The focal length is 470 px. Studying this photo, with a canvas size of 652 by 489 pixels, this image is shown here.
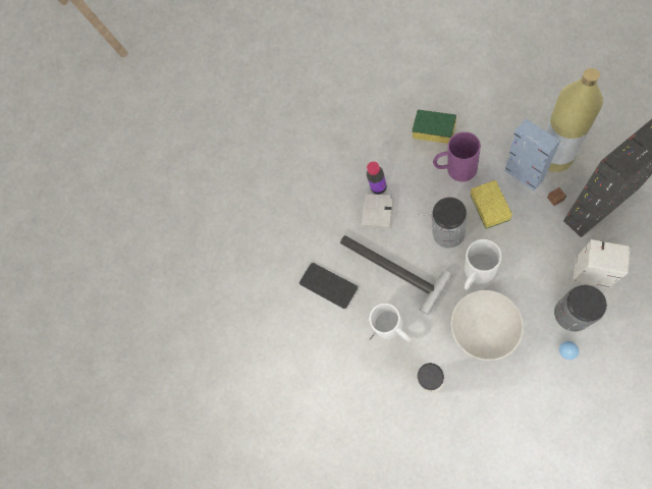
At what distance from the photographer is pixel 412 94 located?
4.278 ft

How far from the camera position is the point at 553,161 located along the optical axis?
3.591 feet

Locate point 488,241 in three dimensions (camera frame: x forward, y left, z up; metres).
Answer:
(1.018, -0.358, 0.006)

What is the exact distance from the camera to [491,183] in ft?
3.691

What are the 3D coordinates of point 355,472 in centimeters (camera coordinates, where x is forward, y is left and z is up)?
(101.8, -6.3, -49.1)

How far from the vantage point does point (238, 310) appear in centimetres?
120.7

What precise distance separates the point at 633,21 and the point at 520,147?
58.9 cm

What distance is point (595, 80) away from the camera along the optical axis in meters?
0.859

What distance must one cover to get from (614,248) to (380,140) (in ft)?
2.092

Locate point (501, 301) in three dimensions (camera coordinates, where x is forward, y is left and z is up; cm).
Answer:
(103.2, -39.4, -12.7)

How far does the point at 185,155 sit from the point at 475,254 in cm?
86.3

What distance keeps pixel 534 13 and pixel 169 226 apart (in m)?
1.186

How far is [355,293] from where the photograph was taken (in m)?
1.142

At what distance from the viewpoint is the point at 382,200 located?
1.186 m

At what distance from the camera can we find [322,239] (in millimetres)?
1219

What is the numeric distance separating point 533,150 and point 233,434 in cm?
92.9

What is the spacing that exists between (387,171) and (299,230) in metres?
0.280

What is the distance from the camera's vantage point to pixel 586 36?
1241 mm
